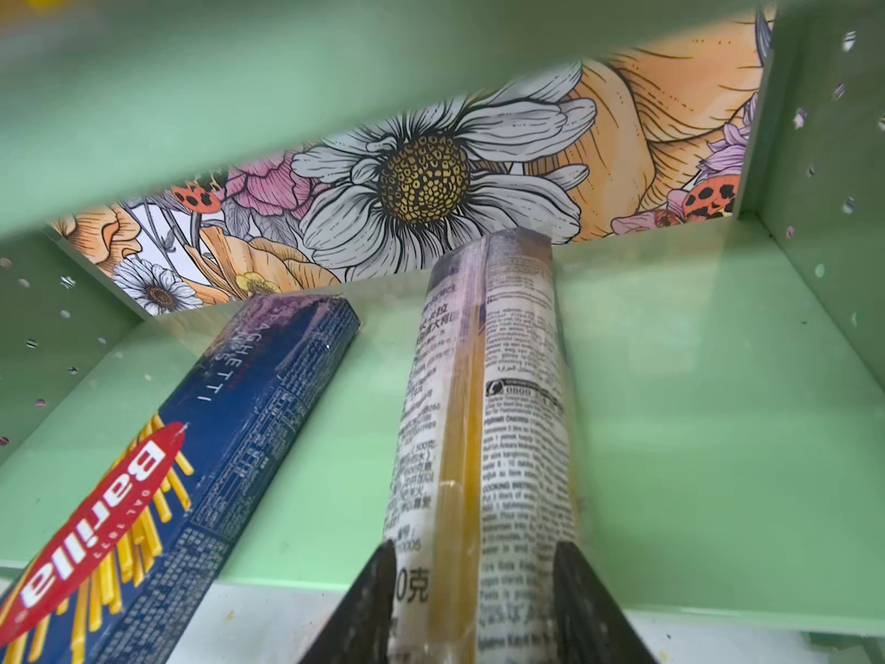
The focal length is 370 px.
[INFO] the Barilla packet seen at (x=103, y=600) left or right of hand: left
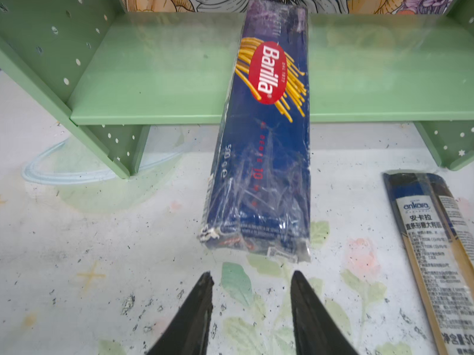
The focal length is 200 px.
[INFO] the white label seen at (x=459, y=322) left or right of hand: right
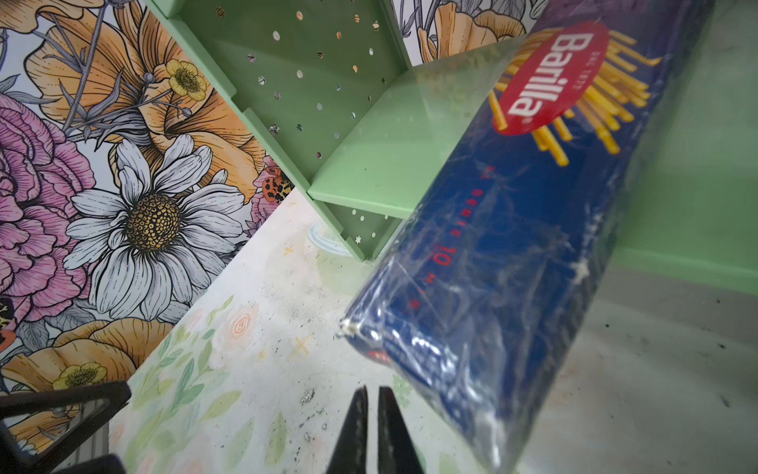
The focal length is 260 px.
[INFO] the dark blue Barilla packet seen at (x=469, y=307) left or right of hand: right
